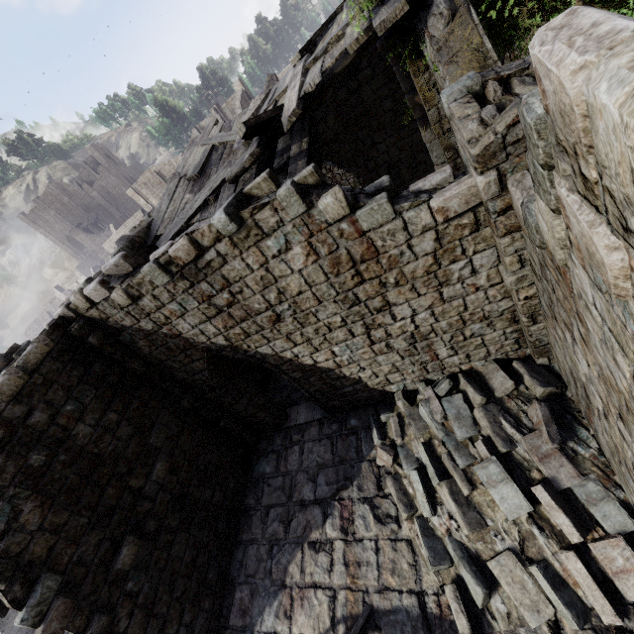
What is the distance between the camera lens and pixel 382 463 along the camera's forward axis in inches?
305

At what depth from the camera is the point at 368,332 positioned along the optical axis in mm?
6824

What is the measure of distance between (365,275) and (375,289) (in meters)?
0.40

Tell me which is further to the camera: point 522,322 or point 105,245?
point 105,245

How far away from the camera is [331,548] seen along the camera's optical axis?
24.2ft

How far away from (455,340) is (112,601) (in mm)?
8864

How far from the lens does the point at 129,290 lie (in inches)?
261

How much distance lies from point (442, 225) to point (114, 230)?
200ft

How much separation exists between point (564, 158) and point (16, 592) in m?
9.41

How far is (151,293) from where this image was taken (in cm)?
662

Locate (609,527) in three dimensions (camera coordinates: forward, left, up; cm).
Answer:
(474, -438, -315)

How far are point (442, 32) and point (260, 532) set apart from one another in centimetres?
1187

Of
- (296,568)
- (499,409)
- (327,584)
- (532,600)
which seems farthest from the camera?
(296,568)

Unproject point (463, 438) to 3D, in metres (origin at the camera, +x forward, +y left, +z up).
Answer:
(6.25, -2.88, -2.39)

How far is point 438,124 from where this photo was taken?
773 cm

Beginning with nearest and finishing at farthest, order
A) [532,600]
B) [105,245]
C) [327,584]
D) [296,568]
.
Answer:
1. [532,600]
2. [327,584]
3. [296,568]
4. [105,245]

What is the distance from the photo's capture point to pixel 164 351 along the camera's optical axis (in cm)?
801

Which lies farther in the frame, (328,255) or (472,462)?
(472,462)

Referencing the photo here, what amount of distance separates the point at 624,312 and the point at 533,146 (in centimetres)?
114

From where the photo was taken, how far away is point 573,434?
17.9 ft

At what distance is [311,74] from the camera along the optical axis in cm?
701

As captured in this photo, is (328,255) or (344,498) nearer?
(328,255)

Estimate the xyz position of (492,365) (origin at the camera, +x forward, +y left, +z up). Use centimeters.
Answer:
(693, -384, -105)
